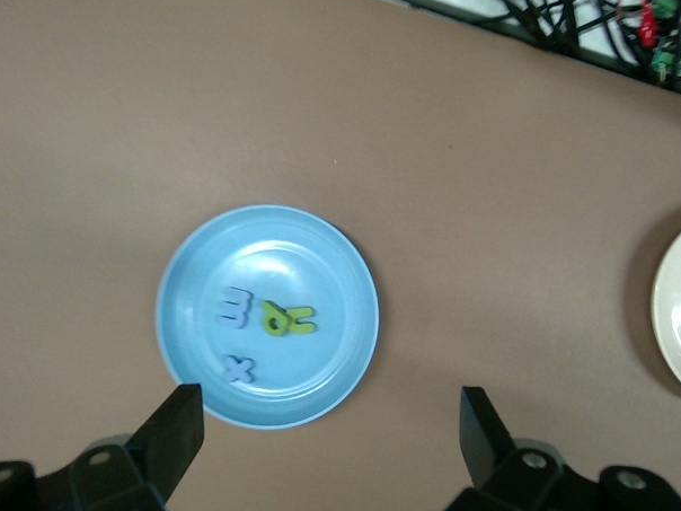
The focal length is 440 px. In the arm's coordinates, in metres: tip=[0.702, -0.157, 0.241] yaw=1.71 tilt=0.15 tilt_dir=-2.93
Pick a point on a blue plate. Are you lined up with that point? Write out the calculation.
Blue plate: at (268, 299)
Spot straight below the gripper: (351, 329)
Gap right in the picture: about -0.076 m
Gap up in the picture: about 0.028 m
Picture right, in the arm's axes = (cos(yaw), sin(yaw)) = (cos(1.71), sin(1.71)) = (-0.139, 0.990)
Picture up, in the arm's axes = (-sin(yaw), cos(yaw)) = (-0.990, -0.139)
Move = gap right * picture right + gap up * picture up = -0.076 * (-0.139, 0.990) + 0.028 * (-0.990, -0.139) = (-0.017, -0.079) m
Goal = tip + move = (0.702, -0.157) + (-0.017, -0.079) = (0.685, -0.236) m
Length of the move = sqrt((-0.017)^2 + (-0.079)^2) = 0.081 m
Lined up (within 0.02 m)? 0.081 >= 0.02, so no
